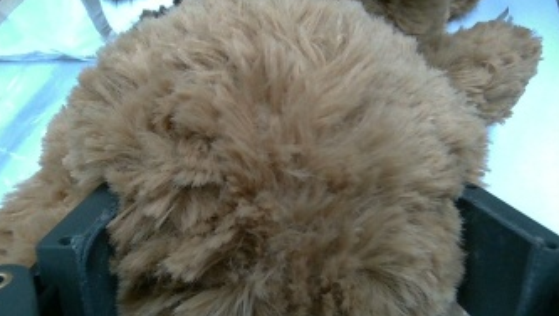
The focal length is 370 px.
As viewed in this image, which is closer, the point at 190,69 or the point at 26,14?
the point at 190,69

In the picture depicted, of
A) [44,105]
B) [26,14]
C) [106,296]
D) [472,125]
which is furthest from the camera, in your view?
[26,14]

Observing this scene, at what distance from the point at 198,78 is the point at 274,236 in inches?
1.42

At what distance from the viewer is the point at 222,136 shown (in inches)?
2.80

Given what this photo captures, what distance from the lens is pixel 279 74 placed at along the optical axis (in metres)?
0.076

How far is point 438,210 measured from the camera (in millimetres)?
79

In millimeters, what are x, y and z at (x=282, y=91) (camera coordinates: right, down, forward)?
(1, -13, 75)

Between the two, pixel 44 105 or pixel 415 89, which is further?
pixel 44 105

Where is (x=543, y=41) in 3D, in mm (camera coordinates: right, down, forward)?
(165, -73, 243)

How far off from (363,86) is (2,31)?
41.6 centimetres

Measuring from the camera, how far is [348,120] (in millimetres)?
76

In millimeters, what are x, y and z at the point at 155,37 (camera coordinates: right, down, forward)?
(-30, -29, 85)

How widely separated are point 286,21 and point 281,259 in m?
0.052

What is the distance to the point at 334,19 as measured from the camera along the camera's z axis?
3.40 inches

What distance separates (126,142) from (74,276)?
0.029 meters

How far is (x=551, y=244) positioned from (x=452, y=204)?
1.8cm

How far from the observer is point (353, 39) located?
8.4 centimetres

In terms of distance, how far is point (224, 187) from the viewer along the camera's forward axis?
0.227 feet

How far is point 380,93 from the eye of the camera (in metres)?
0.080

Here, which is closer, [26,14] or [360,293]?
[360,293]

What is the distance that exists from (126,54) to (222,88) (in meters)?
0.029

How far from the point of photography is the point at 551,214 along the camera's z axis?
175 mm

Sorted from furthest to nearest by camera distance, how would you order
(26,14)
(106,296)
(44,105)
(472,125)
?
(26,14), (44,105), (472,125), (106,296)
